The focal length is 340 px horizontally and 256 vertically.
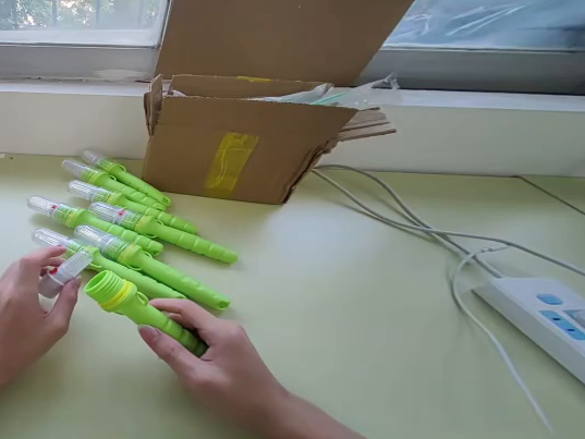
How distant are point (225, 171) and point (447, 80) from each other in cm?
40.3

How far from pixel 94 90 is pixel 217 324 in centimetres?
46.2

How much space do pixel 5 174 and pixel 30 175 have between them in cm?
4.2

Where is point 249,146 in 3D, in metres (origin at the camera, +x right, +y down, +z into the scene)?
(-0.041, -0.120, 0.466)

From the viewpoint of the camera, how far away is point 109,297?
0.25 meters

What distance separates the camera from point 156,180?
0.47 metres

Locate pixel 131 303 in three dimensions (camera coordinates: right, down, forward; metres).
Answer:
(-0.110, 0.092, 0.261)

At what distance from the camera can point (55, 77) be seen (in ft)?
1.38

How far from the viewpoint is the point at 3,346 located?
20.8 centimetres

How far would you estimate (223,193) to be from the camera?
1.691 feet

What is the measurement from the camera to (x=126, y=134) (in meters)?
0.52

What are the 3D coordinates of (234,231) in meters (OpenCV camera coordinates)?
(-0.073, 0.026, 0.565)

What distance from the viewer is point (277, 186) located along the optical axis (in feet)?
1.75

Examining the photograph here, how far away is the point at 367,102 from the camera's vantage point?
51.9 centimetres

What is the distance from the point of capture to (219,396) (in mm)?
269
